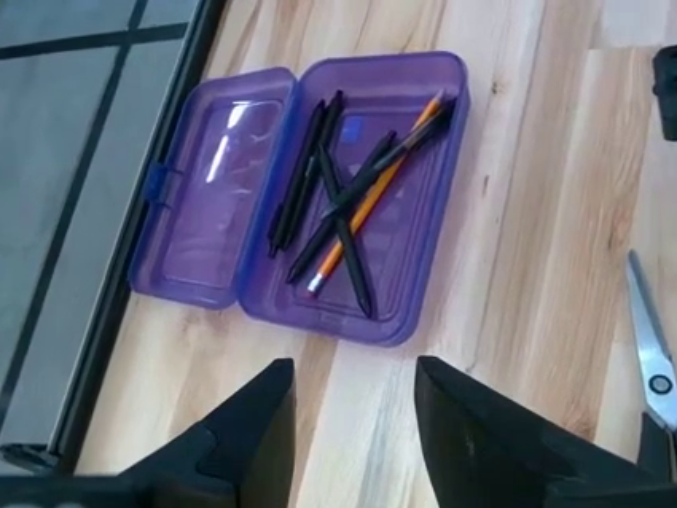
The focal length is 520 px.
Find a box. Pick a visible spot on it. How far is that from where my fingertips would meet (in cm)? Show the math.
Where the fingertips would meet: at (360, 382), depth: about 11.0 cm
Box: at (204, 265), depth: about 45.8 cm
Forward = object depth - fingertip depth = 45.8 - 11.0 = 34.8 cm
Right of the fingertips: about -10.6 cm
Down from the fingertips: about -4.3 cm
Total distance = sqrt(forward^2 + right^2 + down^2) = sqrt(34.8^2 + (-10.6)^2 + (-4.3)^2) = 36.6 cm
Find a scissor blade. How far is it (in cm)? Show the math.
Pixel: (661, 389)
Opposite edges: (634, 253), (669, 429)
Apparent size = sqrt((669 - 634)^2 + (429 - 253)^2) = 179 px
True size: about 10.3 cm
Depth = focal length * true size / apparent size = 520 * 10.3 / 179 = 29.9 cm
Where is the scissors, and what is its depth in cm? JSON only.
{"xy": [676, 461], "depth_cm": 27.3}
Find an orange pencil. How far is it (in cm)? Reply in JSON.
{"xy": [378, 190], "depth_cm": 39.1}
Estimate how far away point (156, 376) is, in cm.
45.4
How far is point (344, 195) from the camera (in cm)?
39.6
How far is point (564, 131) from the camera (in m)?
0.35
